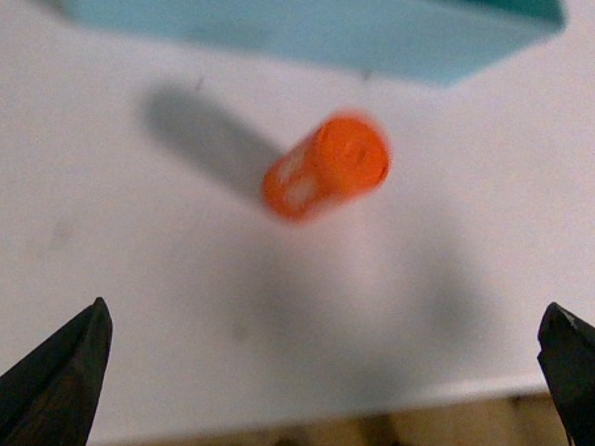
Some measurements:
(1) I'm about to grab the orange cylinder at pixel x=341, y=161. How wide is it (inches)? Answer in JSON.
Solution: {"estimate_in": 1.6}
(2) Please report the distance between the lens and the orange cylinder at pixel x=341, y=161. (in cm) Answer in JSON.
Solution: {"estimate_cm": 27.6}
